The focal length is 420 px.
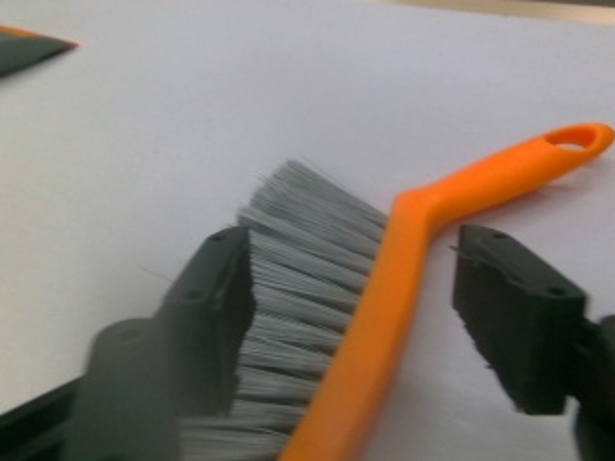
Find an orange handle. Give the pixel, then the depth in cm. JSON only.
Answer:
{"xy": [487, 177], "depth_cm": 17.3}

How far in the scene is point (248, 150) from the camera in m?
0.225

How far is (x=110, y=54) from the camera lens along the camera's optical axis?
1.099 feet

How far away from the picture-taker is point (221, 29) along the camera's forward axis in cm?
35.1

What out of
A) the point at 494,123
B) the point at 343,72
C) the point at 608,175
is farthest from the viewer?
the point at 343,72

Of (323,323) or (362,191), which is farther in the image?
(362,191)

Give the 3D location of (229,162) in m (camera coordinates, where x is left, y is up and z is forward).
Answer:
(0.041, 0.036, 0.220)

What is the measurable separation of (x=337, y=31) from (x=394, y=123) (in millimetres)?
139

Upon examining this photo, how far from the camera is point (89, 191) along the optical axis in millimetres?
213

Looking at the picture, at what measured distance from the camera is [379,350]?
0.351 ft

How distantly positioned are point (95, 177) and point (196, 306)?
7.14 inches

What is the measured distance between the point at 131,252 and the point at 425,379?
5.09 inches

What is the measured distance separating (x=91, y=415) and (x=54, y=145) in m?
0.242

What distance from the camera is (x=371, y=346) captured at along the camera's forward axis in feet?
0.356

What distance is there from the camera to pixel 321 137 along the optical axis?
0.229 m

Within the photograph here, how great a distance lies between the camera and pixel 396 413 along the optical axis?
0.125 m

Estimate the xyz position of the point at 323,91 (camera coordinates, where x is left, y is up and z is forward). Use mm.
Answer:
(-11, 88, 263)

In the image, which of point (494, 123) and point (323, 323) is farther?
point (494, 123)
